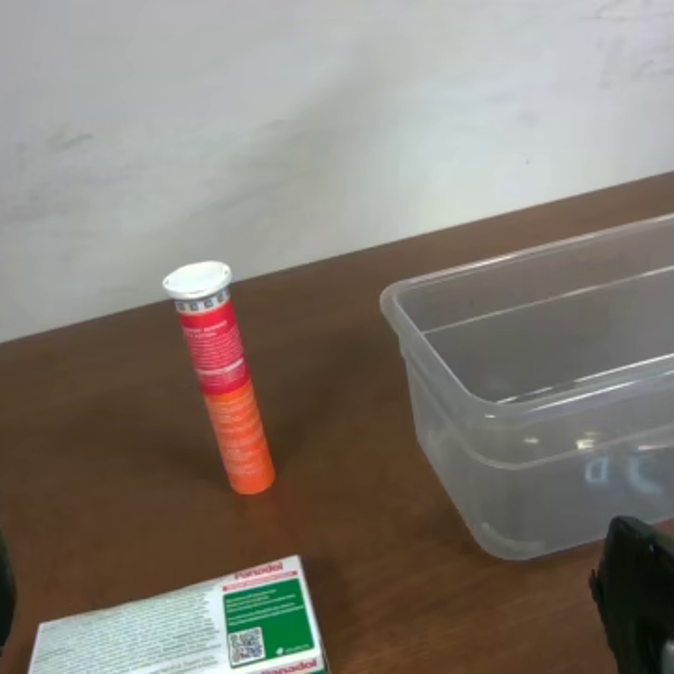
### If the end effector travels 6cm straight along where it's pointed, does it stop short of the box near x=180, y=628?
Yes

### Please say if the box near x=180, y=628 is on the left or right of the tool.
left

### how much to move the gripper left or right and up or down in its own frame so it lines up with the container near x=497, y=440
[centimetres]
right: 7.5, then down: 7.2

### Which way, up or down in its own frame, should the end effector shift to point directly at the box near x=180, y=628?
down

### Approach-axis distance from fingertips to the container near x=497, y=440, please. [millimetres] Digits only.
130

